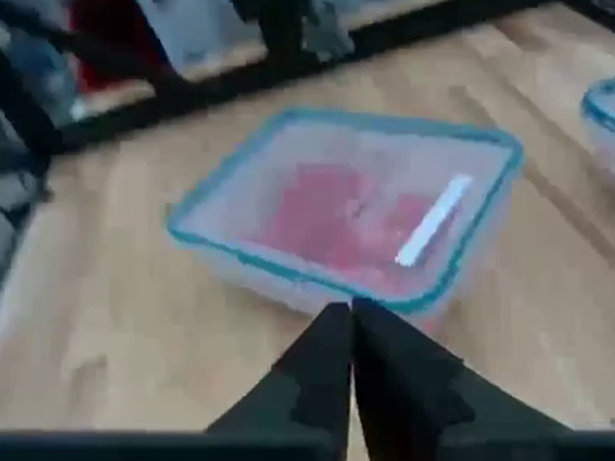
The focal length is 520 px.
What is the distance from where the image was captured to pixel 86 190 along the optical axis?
0.618 metres

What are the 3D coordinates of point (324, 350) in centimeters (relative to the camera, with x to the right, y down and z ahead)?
(0.3, 1.9, 7.9)

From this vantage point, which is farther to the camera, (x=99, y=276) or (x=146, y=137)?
(x=146, y=137)

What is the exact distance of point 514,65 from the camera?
0.578 meters

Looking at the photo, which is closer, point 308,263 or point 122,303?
point 308,263

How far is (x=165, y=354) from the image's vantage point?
0.390 metres

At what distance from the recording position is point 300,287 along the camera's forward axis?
34.3cm

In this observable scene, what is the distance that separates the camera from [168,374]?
1.227ft

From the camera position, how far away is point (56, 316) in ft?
1.528

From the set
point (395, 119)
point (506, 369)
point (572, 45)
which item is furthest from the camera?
point (572, 45)

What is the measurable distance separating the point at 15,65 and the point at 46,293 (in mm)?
341

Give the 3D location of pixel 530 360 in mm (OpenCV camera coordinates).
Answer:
(137, 80, 314)

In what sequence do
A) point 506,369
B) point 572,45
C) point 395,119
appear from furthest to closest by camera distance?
point 572,45 > point 395,119 > point 506,369

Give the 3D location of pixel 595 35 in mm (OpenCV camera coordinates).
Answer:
(328, -222, 583)

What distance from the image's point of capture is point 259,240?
385mm

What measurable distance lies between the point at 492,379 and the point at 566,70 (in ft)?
1.274

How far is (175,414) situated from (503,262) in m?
0.256

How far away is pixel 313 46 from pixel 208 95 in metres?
0.159

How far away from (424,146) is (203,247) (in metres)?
0.184

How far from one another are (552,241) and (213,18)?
37.96 inches

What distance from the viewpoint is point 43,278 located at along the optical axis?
20.16 inches

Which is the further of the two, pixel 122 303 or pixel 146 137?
pixel 146 137

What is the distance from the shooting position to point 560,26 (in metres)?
0.619
